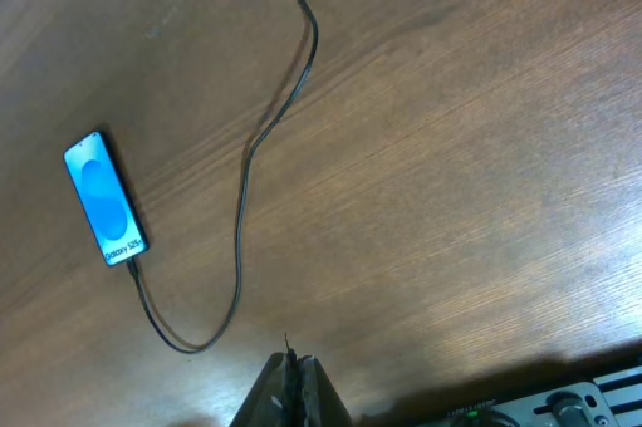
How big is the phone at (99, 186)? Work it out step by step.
Actual size ~ 15.7 cm
Edges: (81, 140), (129, 258)
Size in the image = sqrt((129 - 81)**2 + (258 - 140)**2) = 127 px
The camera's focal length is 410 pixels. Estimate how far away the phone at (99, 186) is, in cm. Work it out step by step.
Distance from the camera = focal length * actual size / size in the image = 410 * 15.7 / 127 = 50.7 cm
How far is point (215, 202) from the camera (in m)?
0.453
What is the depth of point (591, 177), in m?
0.321
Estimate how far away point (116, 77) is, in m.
0.478
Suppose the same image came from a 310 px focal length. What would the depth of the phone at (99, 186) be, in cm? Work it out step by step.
Distance from the camera = focal length * actual size / size in the image = 310 * 15.7 / 127 = 38.3 cm
